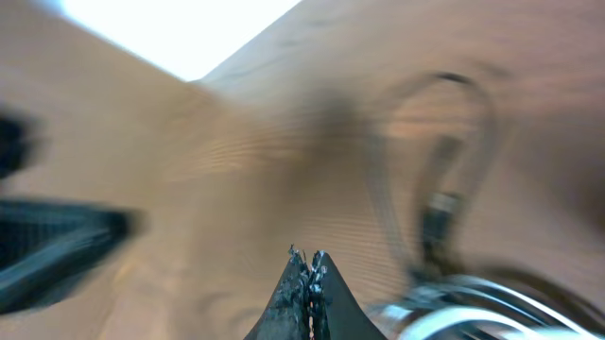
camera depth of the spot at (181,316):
44.5 cm
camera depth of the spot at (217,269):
41.4 cm
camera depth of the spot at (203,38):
72.8 cm
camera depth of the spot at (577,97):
17.8 cm
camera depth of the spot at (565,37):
19.2 cm
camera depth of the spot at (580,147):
16.9 cm
